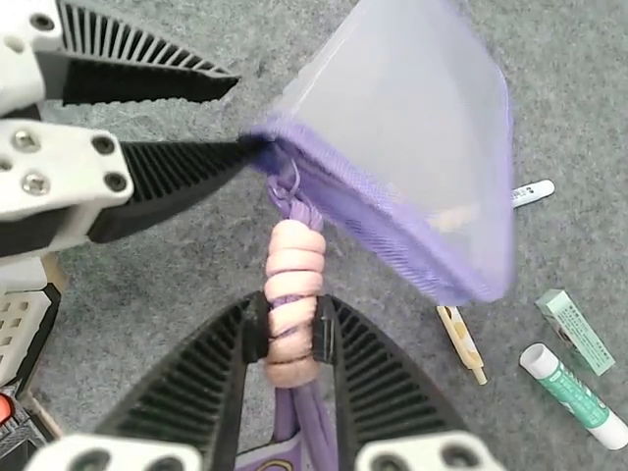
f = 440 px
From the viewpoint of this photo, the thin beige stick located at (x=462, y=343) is 28.6 cm away.
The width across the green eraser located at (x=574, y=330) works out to 1.8 cm.
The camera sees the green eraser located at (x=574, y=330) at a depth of 29.2 cm.
